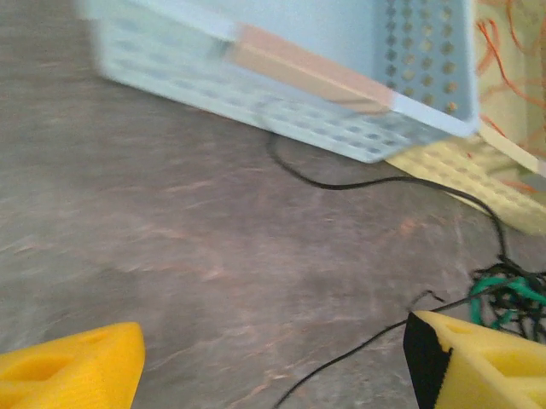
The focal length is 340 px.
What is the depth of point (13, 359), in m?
0.066
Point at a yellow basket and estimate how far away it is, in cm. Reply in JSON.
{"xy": [497, 168], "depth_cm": 22.3}
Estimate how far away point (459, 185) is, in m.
0.267
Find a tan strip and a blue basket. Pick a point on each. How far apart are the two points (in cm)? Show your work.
Tan strip: pixel (260, 51), depth ~ 13.4 cm
Blue basket: pixel (167, 48), depth ~ 15.0 cm
Offset in the image plane ~ 4.3 cm
Depth offset = 15.0 - 13.4 = 1.6 cm
Straight-line distance = sqrt(offset in the image plane**2 + depth offset**2) = sqrt(4.3**2 + 1.6**2) = 4.6 cm
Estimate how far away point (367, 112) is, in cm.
16.4
